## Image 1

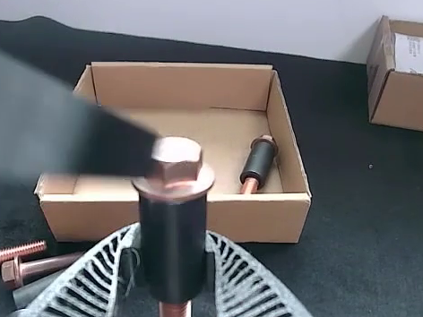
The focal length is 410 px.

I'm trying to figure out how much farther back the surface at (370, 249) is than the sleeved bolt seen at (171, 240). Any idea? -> Roughly 157 mm.
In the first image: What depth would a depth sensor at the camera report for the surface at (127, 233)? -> Close to 121 mm.
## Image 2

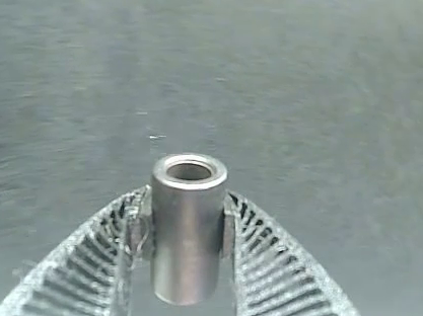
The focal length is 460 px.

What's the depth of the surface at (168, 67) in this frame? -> Depth: 247 mm.
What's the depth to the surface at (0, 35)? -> Looks like 209 mm.
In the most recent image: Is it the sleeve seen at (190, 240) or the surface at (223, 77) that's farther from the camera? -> The more distant is the surface at (223, 77).
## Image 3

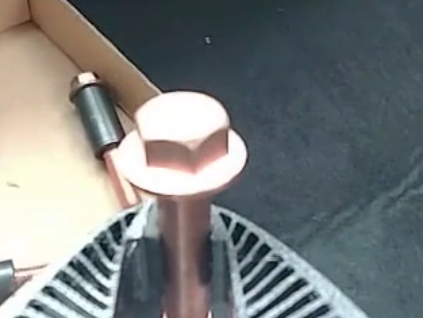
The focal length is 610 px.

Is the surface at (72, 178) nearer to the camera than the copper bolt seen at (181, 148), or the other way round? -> That would be the copper bolt seen at (181, 148).
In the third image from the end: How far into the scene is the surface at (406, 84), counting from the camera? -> Roughly 335 mm from the viewpoint.
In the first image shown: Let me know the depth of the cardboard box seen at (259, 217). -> Its depth is about 244 mm.
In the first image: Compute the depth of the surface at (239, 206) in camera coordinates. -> It's roughly 236 mm from the lens.
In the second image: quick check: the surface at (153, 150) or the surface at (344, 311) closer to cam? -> Going with the surface at (344, 311).
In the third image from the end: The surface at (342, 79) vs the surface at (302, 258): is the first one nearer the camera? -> No.
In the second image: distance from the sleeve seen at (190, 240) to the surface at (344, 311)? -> It's about 44 mm.
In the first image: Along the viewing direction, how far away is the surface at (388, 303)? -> Close to 237 mm.
